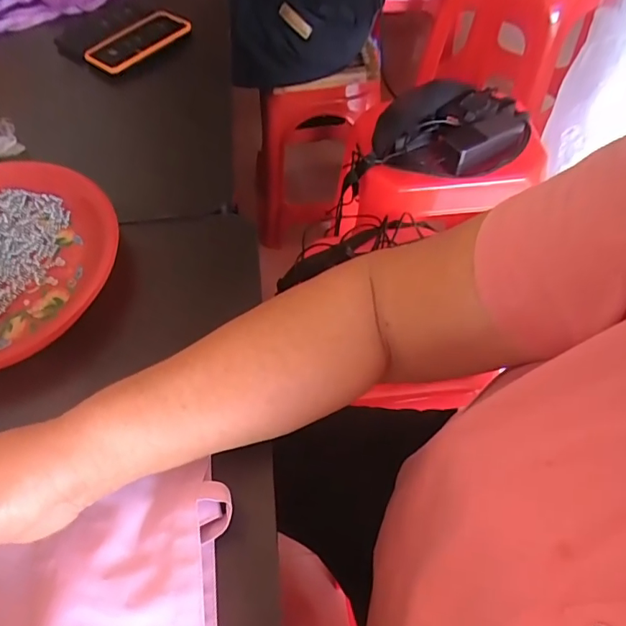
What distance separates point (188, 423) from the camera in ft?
0.85

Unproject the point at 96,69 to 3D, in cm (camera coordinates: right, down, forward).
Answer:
(-26.3, -28.5, 60.6)

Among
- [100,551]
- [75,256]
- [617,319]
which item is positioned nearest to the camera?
[617,319]

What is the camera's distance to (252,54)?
1.06 m

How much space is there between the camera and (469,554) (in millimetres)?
265

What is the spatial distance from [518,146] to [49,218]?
788mm

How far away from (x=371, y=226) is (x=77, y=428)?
70.0 cm

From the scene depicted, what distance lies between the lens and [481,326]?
284 mm

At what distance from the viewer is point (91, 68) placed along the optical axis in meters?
0.61

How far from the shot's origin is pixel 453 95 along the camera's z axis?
992mm

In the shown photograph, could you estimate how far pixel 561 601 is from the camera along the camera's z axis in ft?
0.70

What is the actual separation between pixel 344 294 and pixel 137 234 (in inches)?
8.98

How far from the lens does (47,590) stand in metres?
0.25

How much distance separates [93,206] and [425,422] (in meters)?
0.41

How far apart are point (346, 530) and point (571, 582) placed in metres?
0.34

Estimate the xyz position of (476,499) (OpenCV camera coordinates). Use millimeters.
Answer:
(86, 102, 267)

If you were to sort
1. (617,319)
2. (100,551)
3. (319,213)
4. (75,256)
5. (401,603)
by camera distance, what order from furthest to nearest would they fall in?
1. (319,213)
2. (75,256)
3. (401,603)
4. (100,551)
5. (617,319)

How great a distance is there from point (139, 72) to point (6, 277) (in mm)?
324

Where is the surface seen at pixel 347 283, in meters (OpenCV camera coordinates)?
(0.019, -0.016, 0.333)

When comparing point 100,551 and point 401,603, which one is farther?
point 401,603

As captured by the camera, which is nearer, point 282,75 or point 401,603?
point 401,603

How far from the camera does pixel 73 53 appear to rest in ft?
2.06

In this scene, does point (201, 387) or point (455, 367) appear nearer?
point (201, 387)
